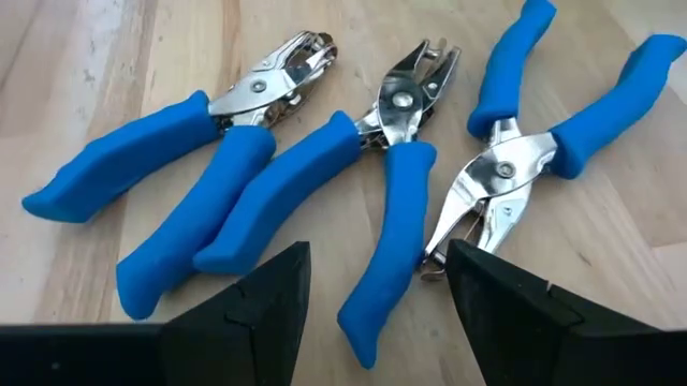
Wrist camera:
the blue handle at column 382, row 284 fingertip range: 9 millimeters.
